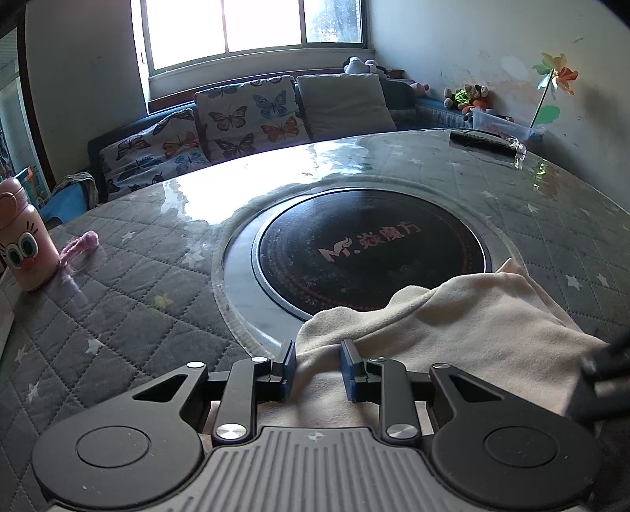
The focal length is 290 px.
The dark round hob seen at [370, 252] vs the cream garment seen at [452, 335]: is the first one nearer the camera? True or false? false
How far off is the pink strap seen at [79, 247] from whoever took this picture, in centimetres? 29.0 cm
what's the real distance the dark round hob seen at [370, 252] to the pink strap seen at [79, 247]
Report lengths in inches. 14.4 in
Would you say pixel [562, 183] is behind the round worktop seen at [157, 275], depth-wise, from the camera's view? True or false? true
